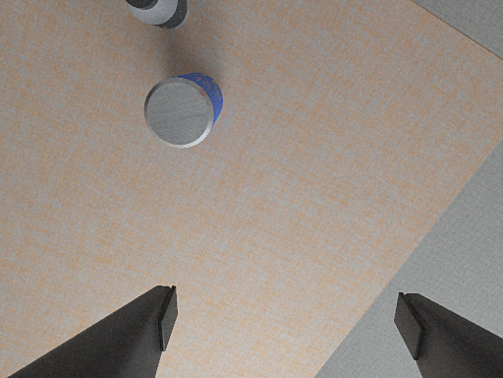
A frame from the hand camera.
Determine whether point column 286, row 8 is positioned farther from the camera than the can at column 183, row 109.
=> yes
Determine whether point column 427, row 170 is positioned farther from the camera than point column 419, row 14.
=> yes
Determine whether point column 282, row 239 is positioned farther from the camera than point column 255, row 360.
=> no
Determine whether point column 187, row 296 is positioned farther from the camera than point column 403, row 158.
=> yes
What's the spatial distance between the can at column 183, row 109 and point column 427, row 170? (Unit: cm) Digits only.
=> 34.0
Please estimate how far point column 187, row 296 lies from point column 255, row 360. (Unit: cm) Digits only.
=> 16.6
